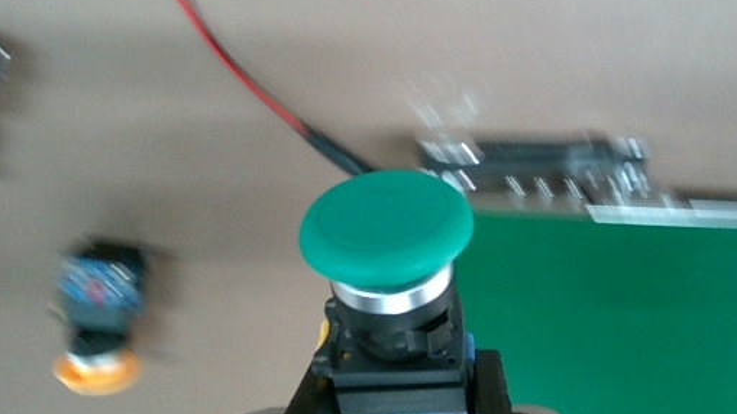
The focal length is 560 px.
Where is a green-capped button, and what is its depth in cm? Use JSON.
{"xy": [385, 229], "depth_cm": 12.5}
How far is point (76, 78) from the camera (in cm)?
29.2
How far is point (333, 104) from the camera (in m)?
0.309
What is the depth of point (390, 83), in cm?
30.8
